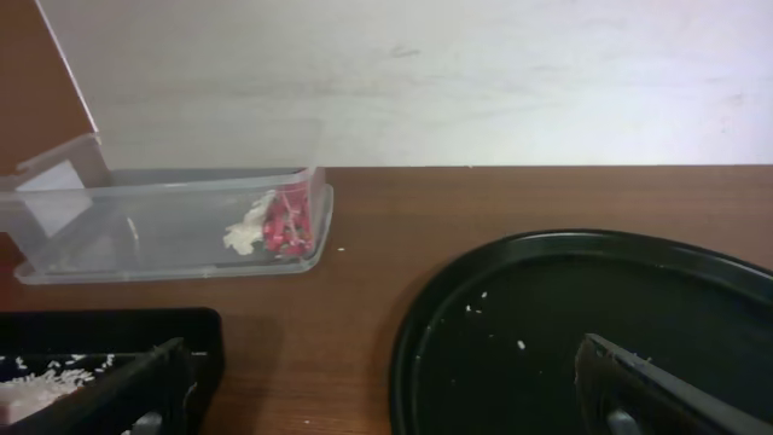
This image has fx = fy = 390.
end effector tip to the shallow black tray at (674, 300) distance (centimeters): 35.6
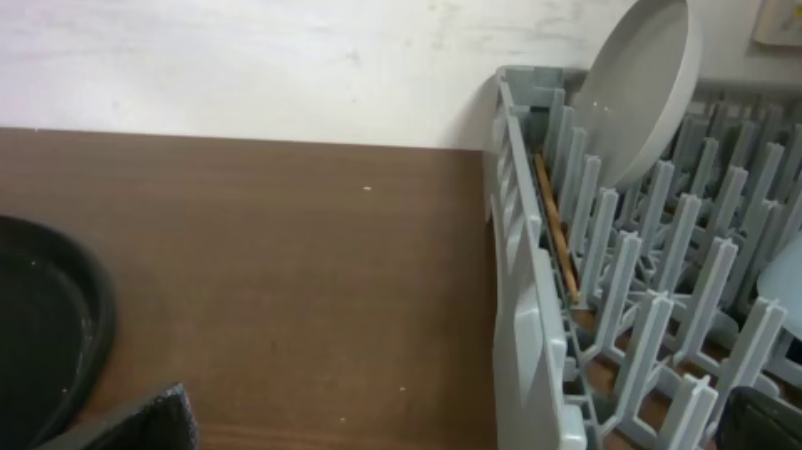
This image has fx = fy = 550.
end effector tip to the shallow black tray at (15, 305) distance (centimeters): 38.4
